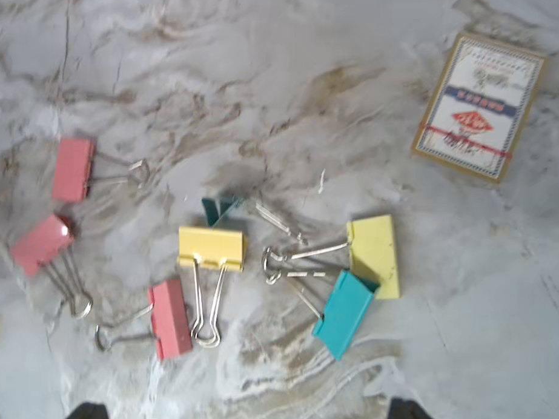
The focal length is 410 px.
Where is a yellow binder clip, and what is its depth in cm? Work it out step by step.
Position in the image: (207, 246)
Edge pixels: (204, 347), (212, 229)
Size in pixels = √((212 - 204)² + (347 - 229)²) = 118 px
Physical size ≈ 8.3 cm
Distance from the camera = focal length · physical size / size in pixels = 410 · 8.3 / 118 = 28.8 cm
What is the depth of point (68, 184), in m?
0.345
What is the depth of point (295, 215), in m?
0.306
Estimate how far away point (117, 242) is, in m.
0.339
